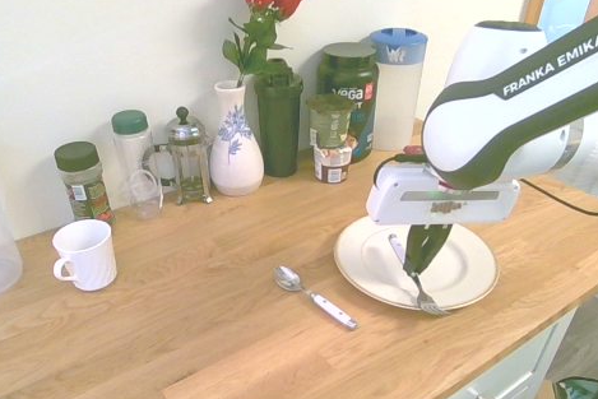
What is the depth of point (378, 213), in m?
0.63
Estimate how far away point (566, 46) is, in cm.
36.8
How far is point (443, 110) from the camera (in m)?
0.46
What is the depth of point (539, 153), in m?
0.45
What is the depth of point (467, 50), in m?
0.53
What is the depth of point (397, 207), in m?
0.63
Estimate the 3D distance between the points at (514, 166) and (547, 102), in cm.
7.4
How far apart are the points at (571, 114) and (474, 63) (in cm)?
17.4
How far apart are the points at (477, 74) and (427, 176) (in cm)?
13.2
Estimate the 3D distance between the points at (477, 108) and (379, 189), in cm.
20.0
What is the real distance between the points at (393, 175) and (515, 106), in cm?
21.0
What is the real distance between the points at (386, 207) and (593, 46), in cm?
30.4
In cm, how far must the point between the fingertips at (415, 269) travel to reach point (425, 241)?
6.3
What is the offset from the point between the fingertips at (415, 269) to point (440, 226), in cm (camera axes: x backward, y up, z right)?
6.2, 6.1, 1.8
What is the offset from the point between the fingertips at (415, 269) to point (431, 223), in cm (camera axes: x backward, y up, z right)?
7.5, 6.4, 0.1
